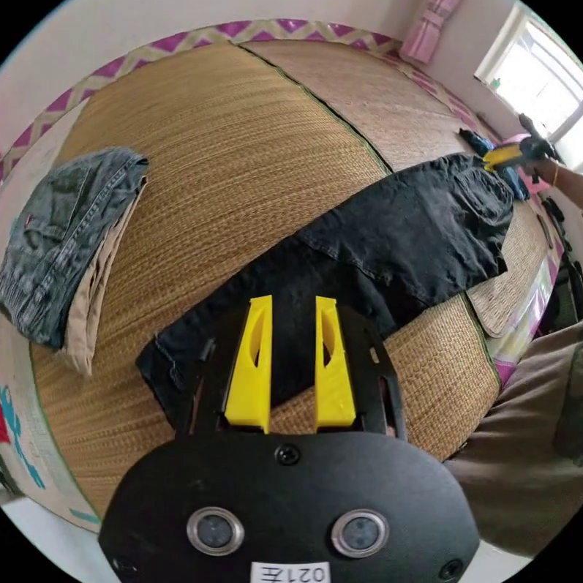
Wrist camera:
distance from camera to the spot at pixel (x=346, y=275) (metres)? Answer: The spot at pixel (x=346, y=275) is at a depth of 0.295 m.
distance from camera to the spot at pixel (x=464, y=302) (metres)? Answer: The spot at pixel (x=464, y=302) is at a depth of 0.318 m.
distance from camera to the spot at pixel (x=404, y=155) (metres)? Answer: The spot at pixel (x=404, y=155) is at a depth of 0.409 m.
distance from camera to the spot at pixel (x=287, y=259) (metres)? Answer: The spot at pixel (x=287, y=259) is at a depth of 0.296 m.
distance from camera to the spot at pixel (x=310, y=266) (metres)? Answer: The spot at pixel (x=310, y=266) is at a depth of 0.295 m.
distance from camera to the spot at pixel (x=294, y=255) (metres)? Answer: The spot at pixel (x=294, y=255) is at a depth of 0.297 m.
